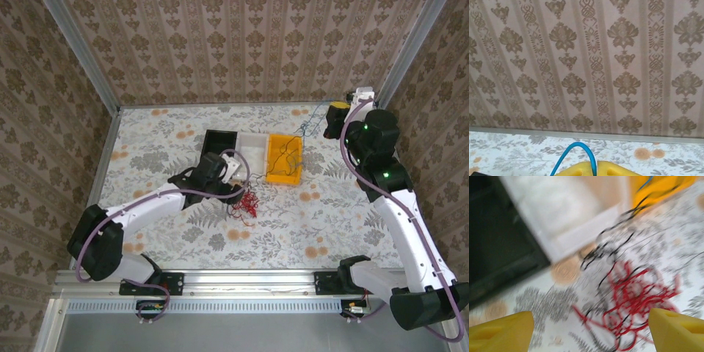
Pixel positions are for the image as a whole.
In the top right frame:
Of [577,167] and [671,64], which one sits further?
[671,64]

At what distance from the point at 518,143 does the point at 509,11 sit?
37.8 cm

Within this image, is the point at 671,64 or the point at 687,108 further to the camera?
the point at 687,108

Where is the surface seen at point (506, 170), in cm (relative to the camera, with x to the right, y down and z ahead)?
(-21.1, 22.0, 60.5)

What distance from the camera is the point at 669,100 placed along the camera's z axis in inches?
22.35

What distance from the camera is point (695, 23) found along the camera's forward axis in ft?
1.473

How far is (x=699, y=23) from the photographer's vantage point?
0.447 m

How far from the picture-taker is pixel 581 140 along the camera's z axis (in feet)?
2.151

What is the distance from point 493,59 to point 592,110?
1.011 ft

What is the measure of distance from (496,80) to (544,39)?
22.2 centimetres

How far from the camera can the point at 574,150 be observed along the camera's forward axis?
0.626 meters

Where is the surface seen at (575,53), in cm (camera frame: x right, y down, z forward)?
(-2.7, -8.6, 55.4)

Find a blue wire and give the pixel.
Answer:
(592,160)

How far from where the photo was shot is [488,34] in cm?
58.4

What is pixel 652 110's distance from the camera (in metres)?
0.597

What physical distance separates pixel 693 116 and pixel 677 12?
0.276m

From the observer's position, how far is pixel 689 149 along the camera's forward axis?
56.4cm

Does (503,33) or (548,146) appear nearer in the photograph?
(503,33)
